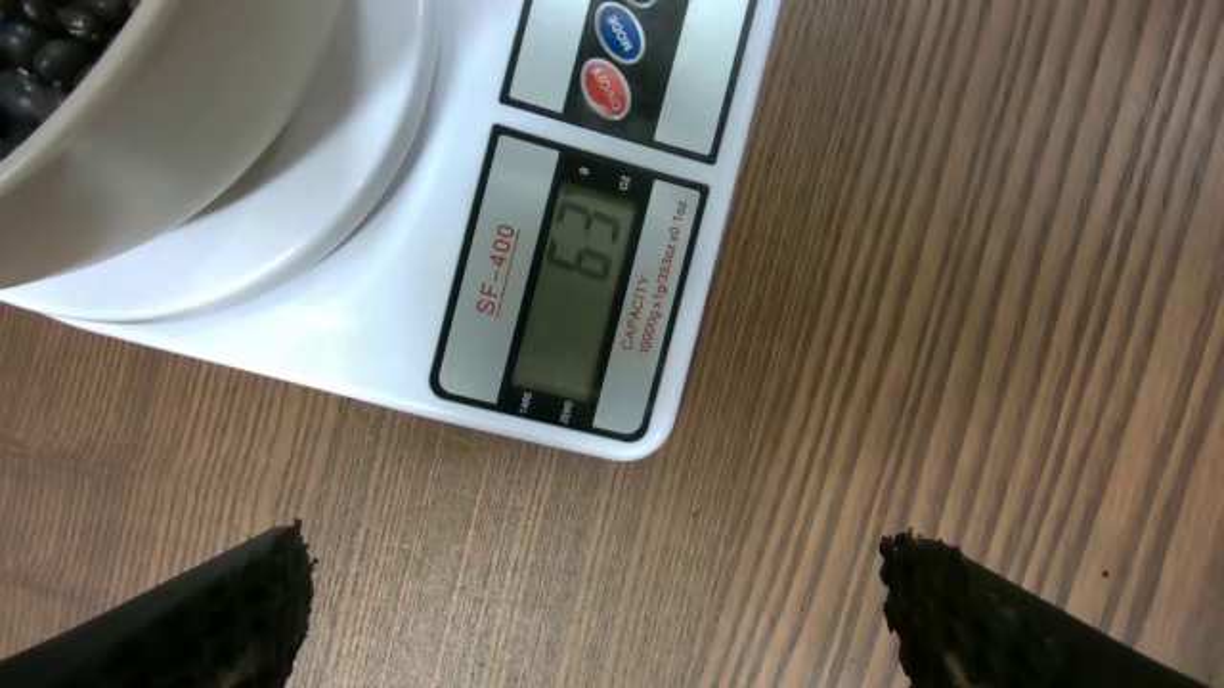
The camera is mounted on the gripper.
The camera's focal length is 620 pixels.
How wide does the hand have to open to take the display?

It's about 21 mm across.

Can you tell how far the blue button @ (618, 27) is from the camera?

It's about 152 mm away.

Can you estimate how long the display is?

51 mm, roughly.

